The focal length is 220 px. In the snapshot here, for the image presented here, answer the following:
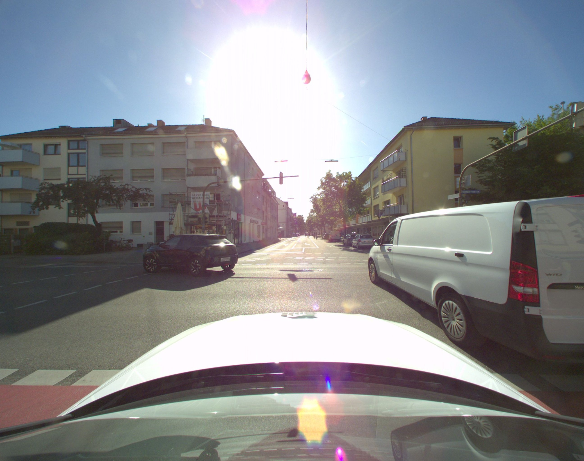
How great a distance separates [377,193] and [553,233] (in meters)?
33.2

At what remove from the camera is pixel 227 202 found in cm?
2305

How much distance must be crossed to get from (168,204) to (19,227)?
17.0m

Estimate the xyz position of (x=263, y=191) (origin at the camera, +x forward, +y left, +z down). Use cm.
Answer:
(4198, 627, -713)

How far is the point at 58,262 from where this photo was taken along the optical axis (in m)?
13.1

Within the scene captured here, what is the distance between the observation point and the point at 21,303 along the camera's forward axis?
16.5 feet

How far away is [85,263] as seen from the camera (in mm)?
13143

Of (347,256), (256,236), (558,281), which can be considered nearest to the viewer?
(558,281)

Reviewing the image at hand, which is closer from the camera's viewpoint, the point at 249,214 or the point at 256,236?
the point at 249,214

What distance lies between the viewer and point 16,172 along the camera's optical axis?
24.7 m

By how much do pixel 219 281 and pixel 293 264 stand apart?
4.17m

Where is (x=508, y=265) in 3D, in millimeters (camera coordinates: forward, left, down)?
(2159, -2095, 355)

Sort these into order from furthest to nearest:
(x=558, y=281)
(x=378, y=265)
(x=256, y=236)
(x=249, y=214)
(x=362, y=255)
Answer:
(x=256, y=236) > (x=249, y=214) > (x=362, y=255) > (x=378, y=265) > (x=558, y=281)

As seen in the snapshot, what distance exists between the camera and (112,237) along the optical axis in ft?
76.9

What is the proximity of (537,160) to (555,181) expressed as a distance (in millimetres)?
2268

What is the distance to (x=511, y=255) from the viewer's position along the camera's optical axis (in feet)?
7.02

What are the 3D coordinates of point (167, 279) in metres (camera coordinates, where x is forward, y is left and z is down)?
(7.24, 4.28, 1.64)

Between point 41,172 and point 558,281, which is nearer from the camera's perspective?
point 558,281

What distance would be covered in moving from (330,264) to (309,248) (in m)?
12.3

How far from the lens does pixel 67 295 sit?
5467 millimetres

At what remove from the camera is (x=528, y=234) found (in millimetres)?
2045

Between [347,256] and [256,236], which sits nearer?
[347,256]

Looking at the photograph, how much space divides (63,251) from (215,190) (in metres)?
12.5
